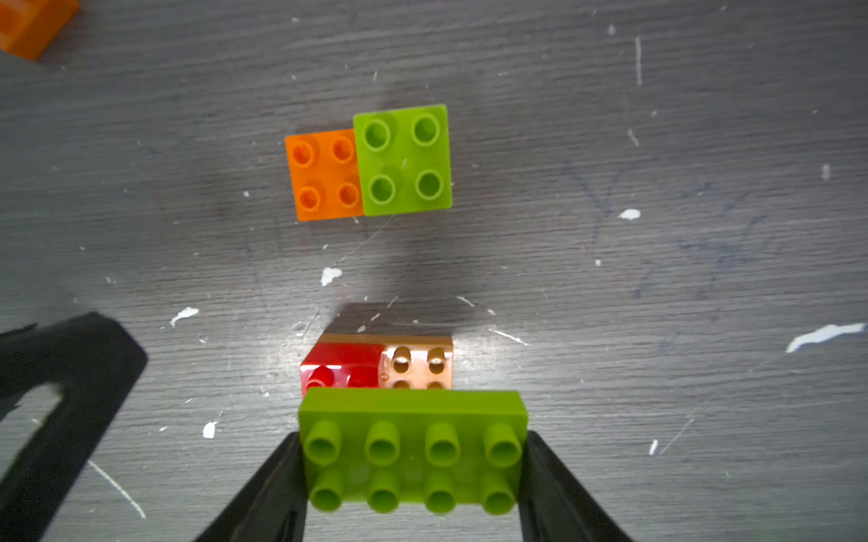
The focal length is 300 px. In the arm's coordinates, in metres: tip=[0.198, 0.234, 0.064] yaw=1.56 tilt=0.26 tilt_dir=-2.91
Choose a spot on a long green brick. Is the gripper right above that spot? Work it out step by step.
Long green brick: at (414, 436)
Where the gripper would land: (423, 445)
Gap right in the image ≈ -0.001 m
Gap up in the image ≈ 0.012 m
Image right, in the arm's axes = (cos(yaw), sin(yaw)) = (cos(1.56), sin(1.56)) = (0.011, 1.000)
Image up, in the arm's axes = (-sin(yaw), cos(yaw)) = (-1.000, 0.011)
Move = gap right * image right + gap up * image up = -0.001 * (0.011, 1.000) + 0.012 * (-1.000, 0.011) = (-0.012, -0.001) m
New position = tip + move = (0.198, 0.234) + (-0.012, -0.001) = (0.186, 0.233) m
Length of the move = sqrt((-0.012)^2 + (-0.001)^2) = 0.012 m
Lined up (within 0.02 m)? 0.012 < 0.02, so yes
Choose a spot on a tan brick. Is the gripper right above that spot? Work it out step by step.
Tan brick: at (418, 361)
Where the gripper would land: (423, 445)
Gap right in the image ≈ -0.004 m
Gap up in the image ≈ 0.005 m
Image right, in the arm's axes = (cos(yaw), sin(yaw)) = (cos(1.56), sin(1.56)) = (0.011, 1.000)
Image up, in the arm's axes = (-sin(yaw), cos(yaw)) = (-1.000, 0.011)
Move = gap right * image right + gap up * image up = -0.004 * (0.011, 1.000) + 0.005 * (-1.000, 0.011) = (-0.005, -0.004) m
New position = tip + move = (0.198, 0.234) + (-0.005, -0.004) = (0.193, 0.230) m
Length of the move = sqrt((-0.005)^2 + (-0.004)^2) = 0.006 m
Lined up (within 0.02 m)? 0.006 < 0.02, so yes
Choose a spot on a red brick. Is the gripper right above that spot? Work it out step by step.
Red brick: at (340, 365)
Where the gripper would land: (423, 445)
Gap right in the image ≈ -0.034 m
Gap up in the image ≈ 0.010 m
Image right, in the arm's axes = (cos(yaw), sin(yaw)) = (cos(1.56), sin(1.56)) = (0.011, 1.000)
Image up, in the arm's axes = (-sin(yaw), cos(yaw)) = (-1.000, 0.011)
Move = gap right * image right + gap up * image up = -0.034 * (0.011, 1.000) + 0.010 * (-1.000, 0.011) = (-0.010, -0.034) m
New position = tip + move = (0.198, 0.234) + (-0.010, -0.034) = (0.188, 0.200) m
Length of the move = sqrt((-0.010)^2 + (-0.034)^2) = 0.035 m
Lined up (within 0.02 m)? 0.035 >= 0.02, so no
